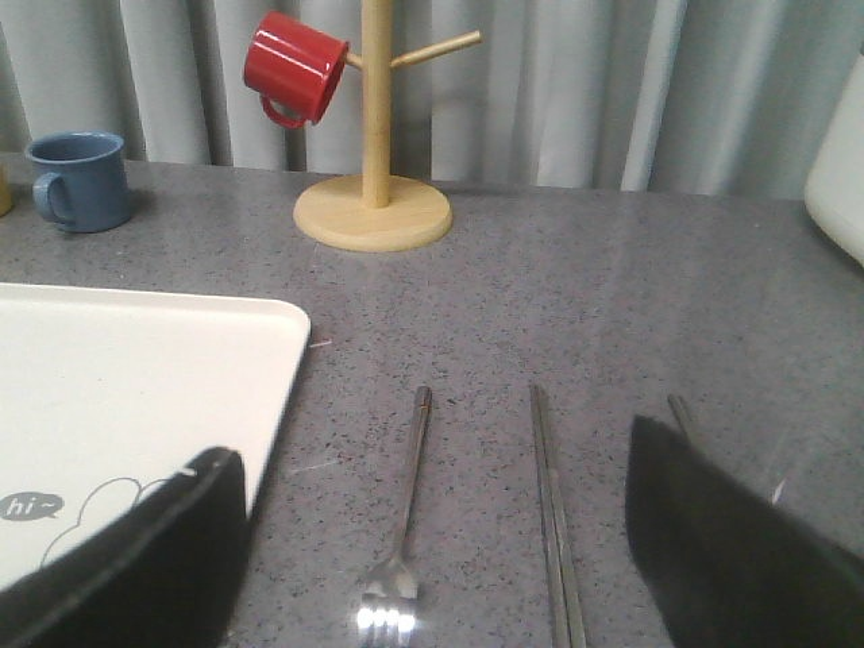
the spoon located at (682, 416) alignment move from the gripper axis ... Right by 15.2 cm, down by 13.7 cm.
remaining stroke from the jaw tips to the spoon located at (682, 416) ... 26.7 cm.
